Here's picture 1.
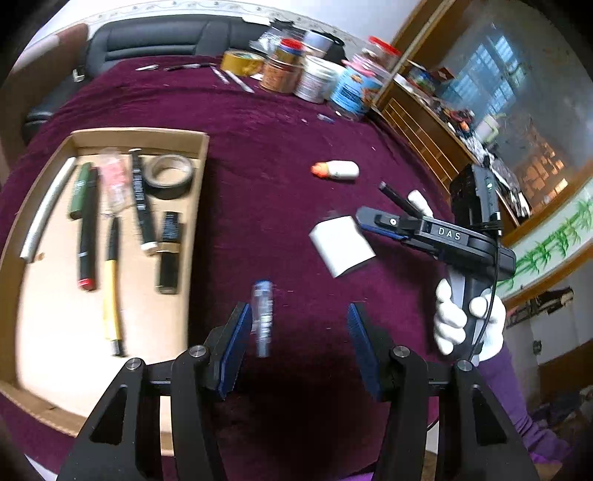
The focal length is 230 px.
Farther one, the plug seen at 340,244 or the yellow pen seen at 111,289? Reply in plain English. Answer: The plug is farther.
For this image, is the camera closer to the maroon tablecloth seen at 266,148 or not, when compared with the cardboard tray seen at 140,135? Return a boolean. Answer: False
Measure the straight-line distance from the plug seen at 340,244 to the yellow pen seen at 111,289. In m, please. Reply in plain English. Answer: Roughly 0.227m.
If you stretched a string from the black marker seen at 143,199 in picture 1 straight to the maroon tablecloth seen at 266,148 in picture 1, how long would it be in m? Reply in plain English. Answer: Straight line: 0.195m.
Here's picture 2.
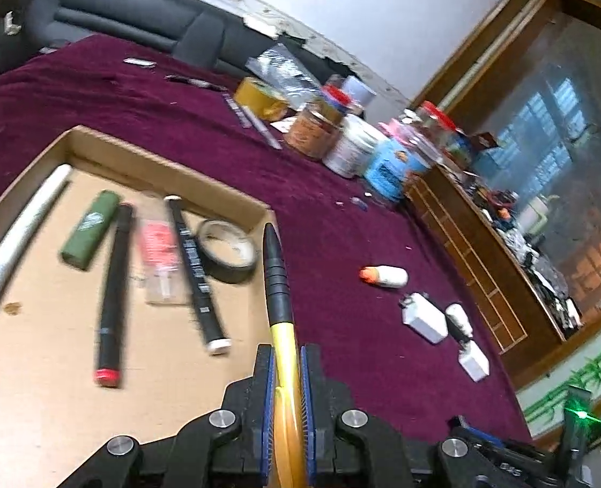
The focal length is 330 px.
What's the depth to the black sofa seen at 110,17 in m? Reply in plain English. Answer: 0.972m.
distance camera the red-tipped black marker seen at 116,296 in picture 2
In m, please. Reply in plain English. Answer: Approximately 0.174m.
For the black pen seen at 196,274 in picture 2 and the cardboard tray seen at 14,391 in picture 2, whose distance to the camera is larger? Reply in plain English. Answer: The black pen lies farther out.
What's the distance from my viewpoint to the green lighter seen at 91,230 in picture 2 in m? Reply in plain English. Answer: 0.193m.
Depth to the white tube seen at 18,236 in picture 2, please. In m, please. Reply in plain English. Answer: The white tube seen at 18,236 in picture 2 sits about 0.152m away.
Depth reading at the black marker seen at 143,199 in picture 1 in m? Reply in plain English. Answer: Approximately 0.179m.
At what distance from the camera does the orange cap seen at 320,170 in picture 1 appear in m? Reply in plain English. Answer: That's 0.307m.
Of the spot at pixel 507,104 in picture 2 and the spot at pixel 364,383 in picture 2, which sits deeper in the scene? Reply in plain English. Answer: Farther: the spot at pixel 507,104 in picture 2
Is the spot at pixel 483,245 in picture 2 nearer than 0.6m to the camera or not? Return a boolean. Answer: False
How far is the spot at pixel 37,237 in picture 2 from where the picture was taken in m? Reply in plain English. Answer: 0.172m.
